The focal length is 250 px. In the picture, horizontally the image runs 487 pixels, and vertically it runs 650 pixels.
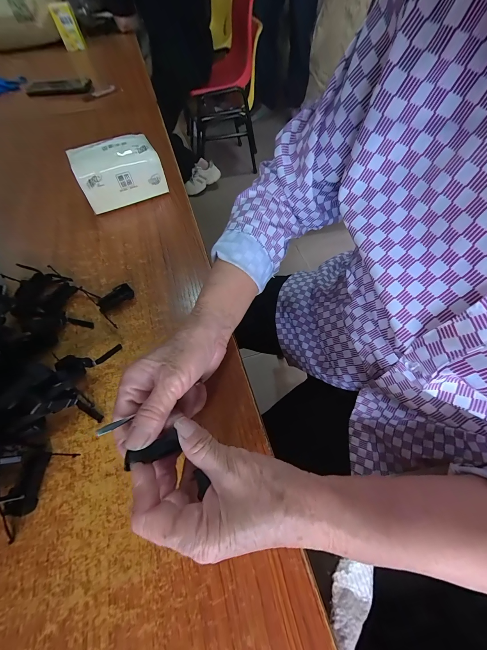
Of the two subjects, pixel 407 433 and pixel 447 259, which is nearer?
pixel 447 259

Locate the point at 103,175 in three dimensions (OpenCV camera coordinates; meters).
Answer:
(-0.219, -0.233, 0.385)

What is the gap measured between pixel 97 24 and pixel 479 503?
206.6cm

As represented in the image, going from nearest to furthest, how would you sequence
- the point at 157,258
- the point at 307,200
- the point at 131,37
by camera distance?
the point at 307,200
the point at 157,258
the point at 131,37

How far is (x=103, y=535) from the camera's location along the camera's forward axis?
8.35 inches

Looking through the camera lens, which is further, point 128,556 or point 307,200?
point 307,200

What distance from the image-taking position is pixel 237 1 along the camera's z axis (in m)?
1.09

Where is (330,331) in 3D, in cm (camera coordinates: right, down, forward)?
(12.4, 0.9, 34.9)

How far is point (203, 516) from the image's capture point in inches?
6.09

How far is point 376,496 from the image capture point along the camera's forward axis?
0.17 metres

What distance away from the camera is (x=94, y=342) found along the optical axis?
12.09 inches

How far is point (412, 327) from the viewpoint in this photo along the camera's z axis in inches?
7.95

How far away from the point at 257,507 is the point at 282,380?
2.476ft

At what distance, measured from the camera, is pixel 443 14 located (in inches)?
5.46

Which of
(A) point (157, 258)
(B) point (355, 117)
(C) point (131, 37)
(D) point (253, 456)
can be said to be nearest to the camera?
(D) point (253, 456)

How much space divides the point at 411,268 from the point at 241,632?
30.8cm

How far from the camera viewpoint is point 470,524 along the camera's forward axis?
168mm

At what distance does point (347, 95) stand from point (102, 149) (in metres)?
0.37

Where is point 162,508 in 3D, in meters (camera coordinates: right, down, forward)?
(-0.052, 0.118, 0.157)

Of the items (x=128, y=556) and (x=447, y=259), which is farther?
(x=128, y=556)

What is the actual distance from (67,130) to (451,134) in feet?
2.74

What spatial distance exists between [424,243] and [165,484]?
0.907 ft

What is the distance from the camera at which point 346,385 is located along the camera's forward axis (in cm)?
33.6
